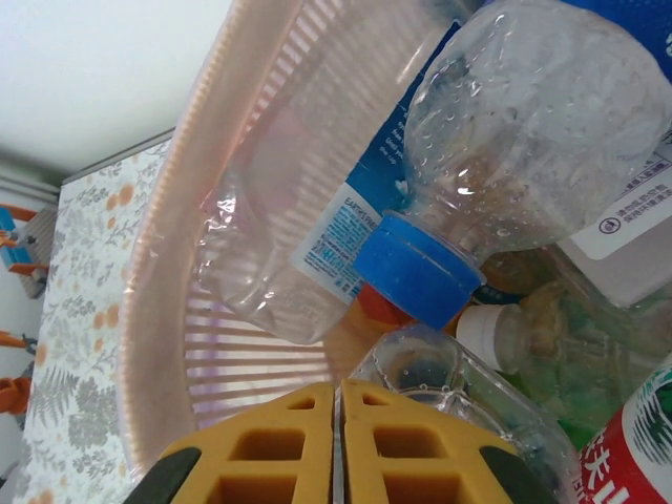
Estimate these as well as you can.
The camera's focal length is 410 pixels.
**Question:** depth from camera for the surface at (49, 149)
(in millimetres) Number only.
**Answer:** 800

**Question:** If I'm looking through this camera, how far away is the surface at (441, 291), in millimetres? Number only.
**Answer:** 97

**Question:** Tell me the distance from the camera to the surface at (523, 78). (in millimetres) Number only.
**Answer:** 91

